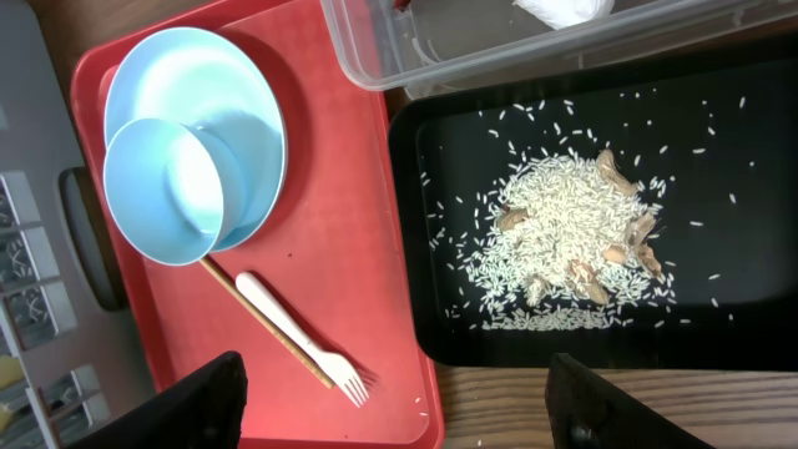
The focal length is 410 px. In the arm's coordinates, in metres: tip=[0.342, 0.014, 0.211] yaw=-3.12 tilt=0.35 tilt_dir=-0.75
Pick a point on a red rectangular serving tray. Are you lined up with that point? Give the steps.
Red rectangular serving tray: at (322, 251)
Spot straight below the gripper: (471, 219)
Gap right in the image: about -0.123 m
Gap up in the image: about -0.034 m
Image right, in the arm's axes = (cos(yaw), sin(yaw)) = (cos(-3.12), sin(-3.12)) = (-1.000, -0.022)
Image up, in the arm's axes = (-sin(yaw), cos(yaw)) = (0.022, -1.000)
Move = gap right * image right + gap up * image up = -0.123 * (-1.000, -0.022) + (-0.034) * (0.022, -1.000) = (0.122, 0.037) m
New position = tip + move = (0.342, 0.014) + (0.122, 0.037) = (0.464, 0.051) m
Length of the move = sqrt(0.122^2 + 0.037^2) = 0.127 m
Lined up (within 0.02 m)? 0.127 >= 0.02, so no
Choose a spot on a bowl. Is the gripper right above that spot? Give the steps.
Bowl: at (176, 192)
Spot straight below the gripper: (471, 219)
Gap right in the image: about -0.268 m
Gap up in the image: about 0.011 m
Image right, in the arm's axes = (cos(yaw), sin(yaw)) = (cos(-3.12), sin(-3.12)) = (-1.000, -0.022)
Image up, in the arm's axes = (-sin(yaw), cos(yaw)) = (0.022, -1.000)
Move = gap right * image right + gap up * image up = -0.268 * (-1.000, -0.022) + 0.011 * (0.022, -1.000) = (0.268, -0.005) m
New position = tip + move = (0.342, 0.014) + (0.268, -0.005) = (0.610, 0.009) m
Length of the move = sqrt(0.268^2 + (-0.005)^2) = 0.268 m
Lined up (within 0.02 m)? 0.268 >= 0.02, so no
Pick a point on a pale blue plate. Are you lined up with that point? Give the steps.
Pale blue plate: at (190, 81)
Spot straight below the gripper: (471, 219)
Gap right in the image: about -0.240 m
Gap up in the image: about 0.106 m
Image right, in the arm's axes = (cos(yaw), sin(yaw)) = (cos(-3.12), sin(-3.12)) = (-1.000, -0.022)
Image up, in the arm's axes = (-sin(yaw), cos(yaw)) = (0.022, -1.000)
Move = gap right * image right + gap up * image up = -0.240 * (-1.000, -0.022) + 0.106 * (0.022, -1.000) = (0.242, -0.101) m
New position = tip + move = (0.342, 0.014) + (0.242, -0.101) = (0.584, -0.087) m
Length of the move = sqrt(0.242^2 + (-0.101)^2) = 0.262 m
Lined up (within 0.02 m)? 0.262 >= 0.02, so no
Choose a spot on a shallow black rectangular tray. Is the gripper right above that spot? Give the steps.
Shallow black rectangular tray: at (743, 243)
Spot straight below the gripper: (471, 219)
Gap right in the image: about 0.172 m
Gap up in the image: about -0.006 m
Image right, in the arm's axes = (cos(yaw), sin(yaw)) = (cos(-3.12), sin(-3.12)) = (-1.000, -0.022)
Image up, in the arm's axes = (-sin(yaw), cos(yaw)) = (0.022, -1.000)
Move = gap right * image right + gap up * image up = 0.172 * (-1.000, -0.022) + (-0.006) * (0.022, -1.000) = (-0.172, 0.002) m
New position = tip + move = (0.342, 0.014) + (-0.172, 0.002) = (0.170, 0.016) m
Length of the move = sqrt((-0.172)^2 + 0.002^2) = 0.172 m
Lined up (within 0.02 m)? 0.172 >= 0.02, so no
